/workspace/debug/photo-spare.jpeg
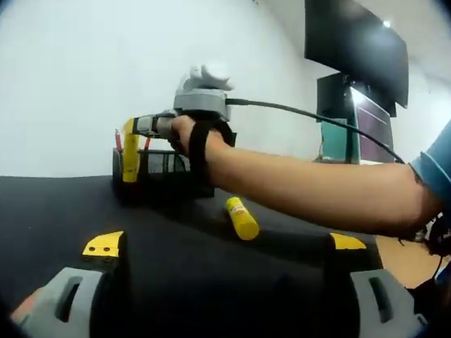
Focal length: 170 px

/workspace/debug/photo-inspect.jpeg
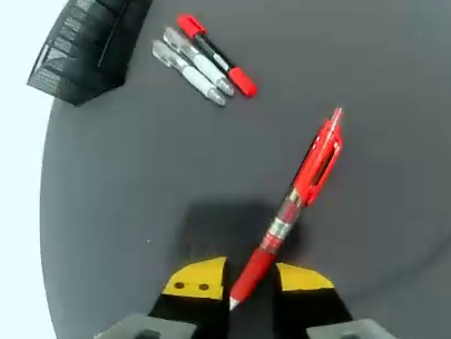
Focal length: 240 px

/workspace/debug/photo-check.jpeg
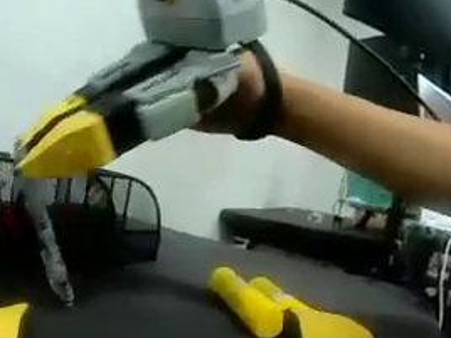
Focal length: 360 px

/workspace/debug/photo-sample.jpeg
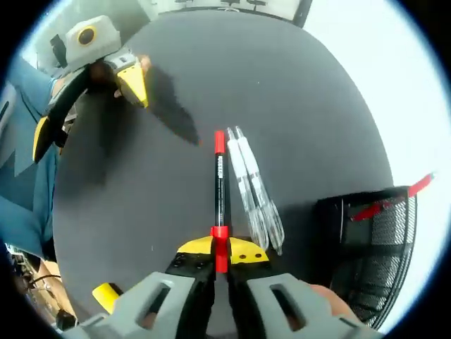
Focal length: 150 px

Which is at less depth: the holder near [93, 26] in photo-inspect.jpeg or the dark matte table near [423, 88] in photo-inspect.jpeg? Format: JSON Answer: {"estimate": "dark matte table"}
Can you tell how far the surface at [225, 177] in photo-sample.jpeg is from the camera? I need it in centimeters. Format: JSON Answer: {"estimate_cm": 14.5}
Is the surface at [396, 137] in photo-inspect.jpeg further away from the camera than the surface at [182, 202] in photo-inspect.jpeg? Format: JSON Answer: {"estimate": false}
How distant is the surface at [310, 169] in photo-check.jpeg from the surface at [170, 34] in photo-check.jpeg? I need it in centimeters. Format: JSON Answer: {"estimate_cm": 231.4}
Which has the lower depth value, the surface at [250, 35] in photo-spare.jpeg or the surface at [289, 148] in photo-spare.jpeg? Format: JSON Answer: {"estimate": "surface at [250, 35] in photo-spare.jpeg"}
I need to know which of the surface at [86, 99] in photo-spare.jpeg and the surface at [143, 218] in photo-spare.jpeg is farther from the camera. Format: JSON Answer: {"estimate": "surface at [86, 99] in photo-spare.jpeg"}
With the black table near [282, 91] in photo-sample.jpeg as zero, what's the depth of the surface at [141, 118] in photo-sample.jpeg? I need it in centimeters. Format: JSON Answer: {"estimate_cm": -3.3}
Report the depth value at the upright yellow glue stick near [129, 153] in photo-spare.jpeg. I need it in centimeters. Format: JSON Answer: {"estimate_cm": 26.7}
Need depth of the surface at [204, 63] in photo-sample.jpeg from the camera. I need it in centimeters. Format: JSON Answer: {"estimate_cm": 20.0}
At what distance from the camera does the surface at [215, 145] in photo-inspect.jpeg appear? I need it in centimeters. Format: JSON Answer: {"estimate_cm": 16.8}
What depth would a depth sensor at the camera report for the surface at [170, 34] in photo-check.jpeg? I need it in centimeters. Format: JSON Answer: {"estimate_cm": 22.6}
